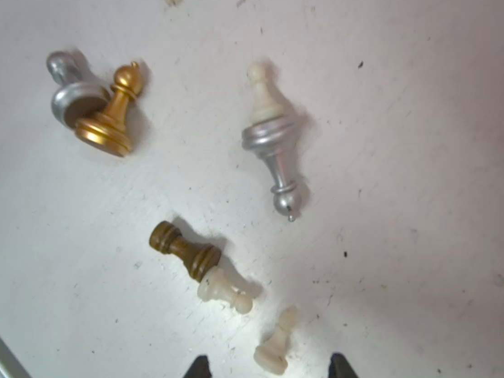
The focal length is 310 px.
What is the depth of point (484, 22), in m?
0.131
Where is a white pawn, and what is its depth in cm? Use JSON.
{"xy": [274, 345], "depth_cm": 14.4}
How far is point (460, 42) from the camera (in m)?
0.133
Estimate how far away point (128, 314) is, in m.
0.157
